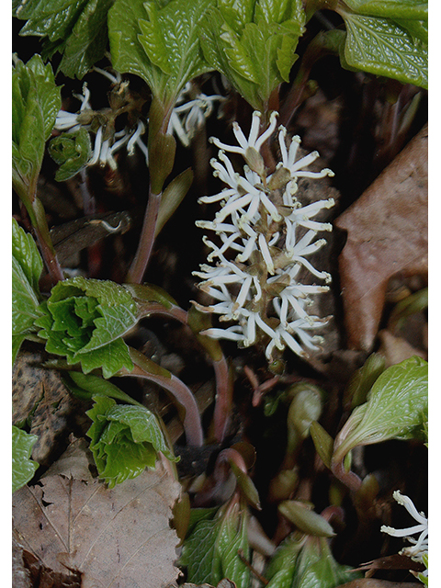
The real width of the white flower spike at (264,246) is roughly 2.3 cm.
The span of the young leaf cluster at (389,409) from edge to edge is 1.4 cm.
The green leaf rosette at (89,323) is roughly 2.2 cm across.
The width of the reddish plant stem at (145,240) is 0.3 cm.
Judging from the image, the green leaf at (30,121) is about 2.9 cm long.
